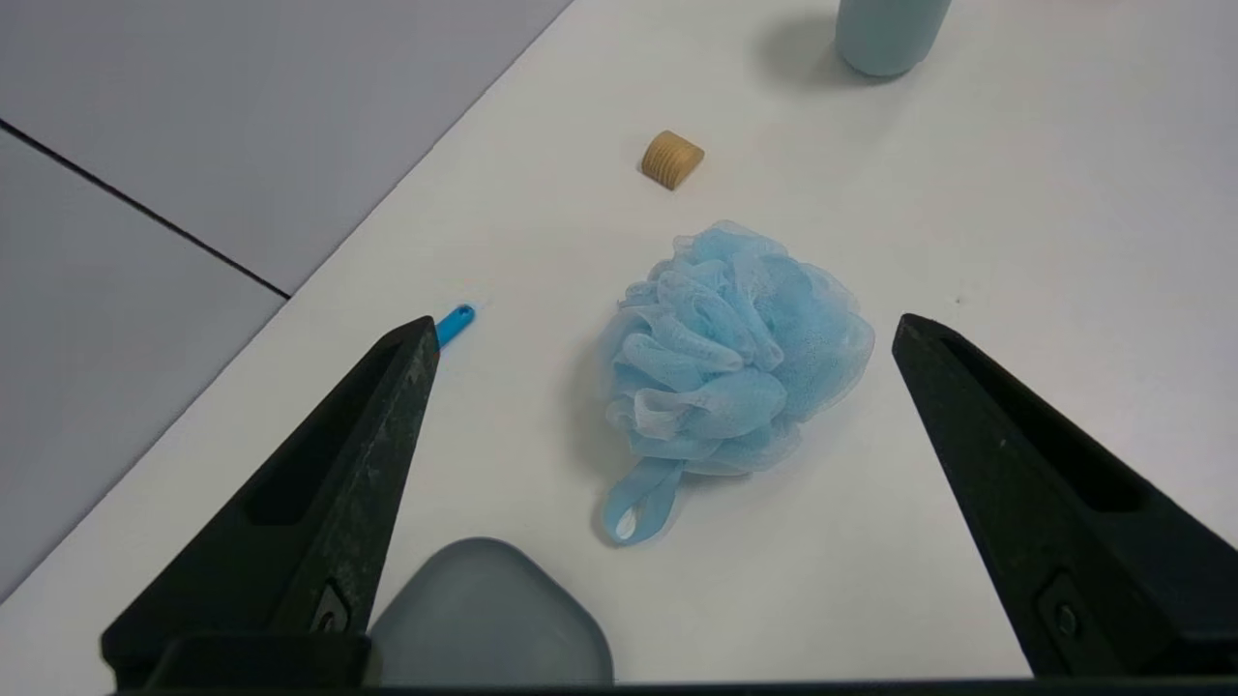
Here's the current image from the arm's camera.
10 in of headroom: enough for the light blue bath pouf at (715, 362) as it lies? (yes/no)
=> Yes.
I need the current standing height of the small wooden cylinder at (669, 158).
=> 0.6 in.
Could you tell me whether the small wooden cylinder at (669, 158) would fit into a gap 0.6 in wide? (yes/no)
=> No.
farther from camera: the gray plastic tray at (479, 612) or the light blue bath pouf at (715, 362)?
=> The gray plastic tray.
